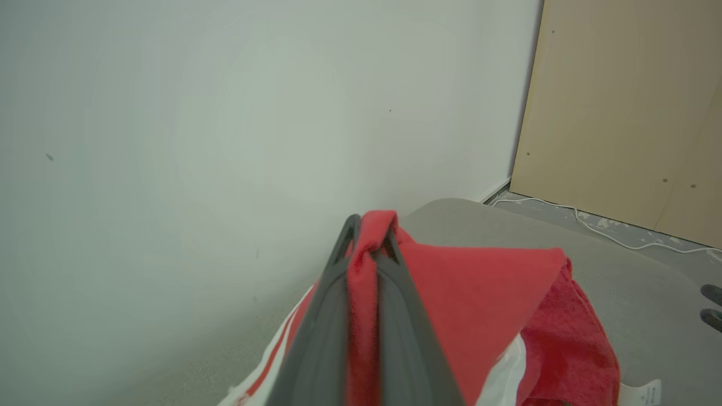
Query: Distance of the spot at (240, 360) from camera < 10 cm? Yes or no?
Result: no
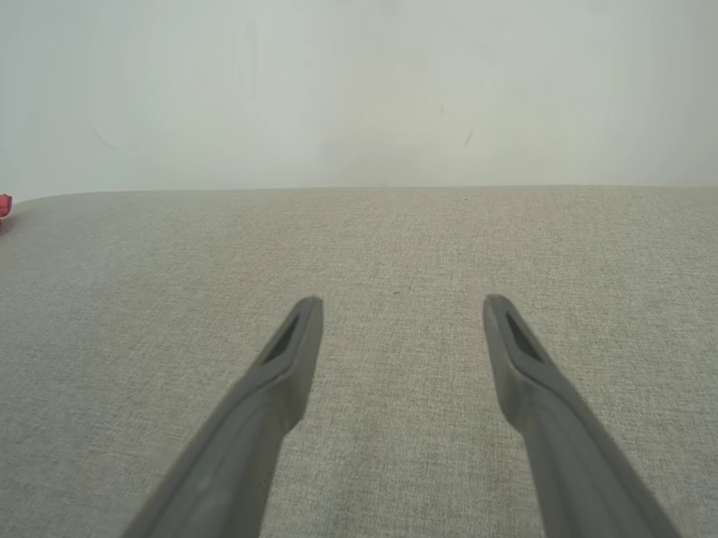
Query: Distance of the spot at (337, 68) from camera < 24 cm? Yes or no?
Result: no
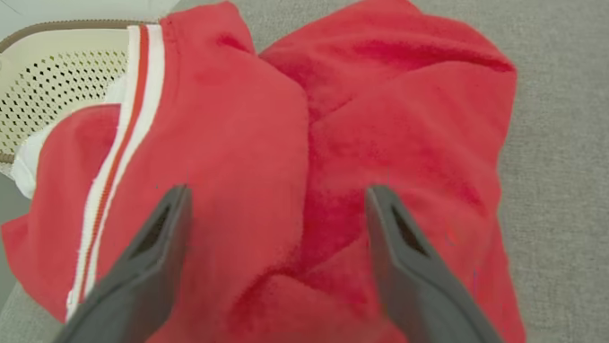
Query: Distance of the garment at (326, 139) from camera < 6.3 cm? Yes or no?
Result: no
